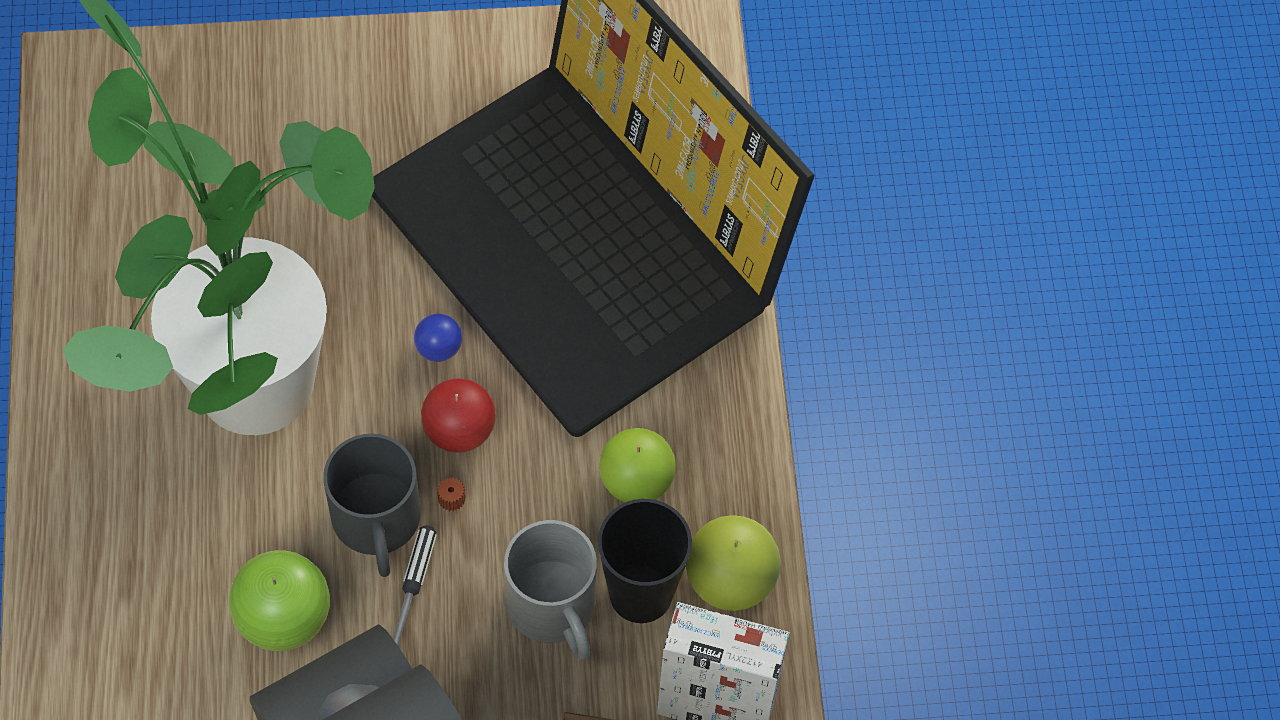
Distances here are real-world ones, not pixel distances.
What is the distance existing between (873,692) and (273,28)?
3.379ft

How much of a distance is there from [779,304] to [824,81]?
1.083 feet

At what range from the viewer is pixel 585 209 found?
2330 mm

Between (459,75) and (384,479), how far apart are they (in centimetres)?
42.3

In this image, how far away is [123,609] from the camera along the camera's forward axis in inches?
84.82

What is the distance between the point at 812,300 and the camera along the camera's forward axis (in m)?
3.11

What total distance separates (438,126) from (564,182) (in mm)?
136

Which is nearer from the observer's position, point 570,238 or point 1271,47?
point 570,238

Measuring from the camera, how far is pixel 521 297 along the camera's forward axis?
2.29 metres

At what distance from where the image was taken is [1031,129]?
3231mm

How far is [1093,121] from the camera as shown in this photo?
3239 mm

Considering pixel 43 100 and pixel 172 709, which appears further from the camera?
pixel 43 100

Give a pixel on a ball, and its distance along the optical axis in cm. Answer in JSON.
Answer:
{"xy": [438, 337], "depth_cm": 223.4}

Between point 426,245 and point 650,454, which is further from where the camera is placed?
point 426,245

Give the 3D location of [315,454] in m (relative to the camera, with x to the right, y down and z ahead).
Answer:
(-0.283, 0.082, 2.225)

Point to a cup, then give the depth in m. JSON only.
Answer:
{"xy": [643, 556], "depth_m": 2.166}

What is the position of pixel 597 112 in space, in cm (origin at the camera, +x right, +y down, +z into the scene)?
(-3.9, -22.9, 236.6)

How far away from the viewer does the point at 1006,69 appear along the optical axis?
3271 millimetres

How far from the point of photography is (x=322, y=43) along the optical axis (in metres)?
2.42
